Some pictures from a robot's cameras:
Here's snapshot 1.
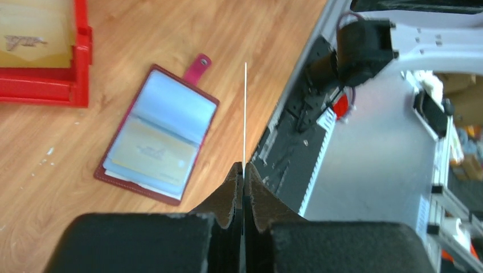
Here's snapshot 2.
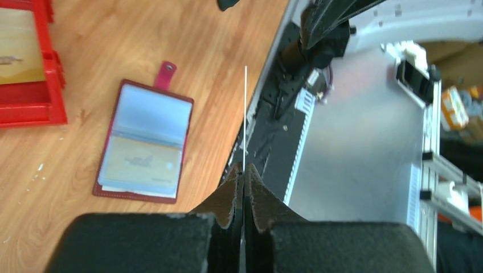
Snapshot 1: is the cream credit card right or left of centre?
left
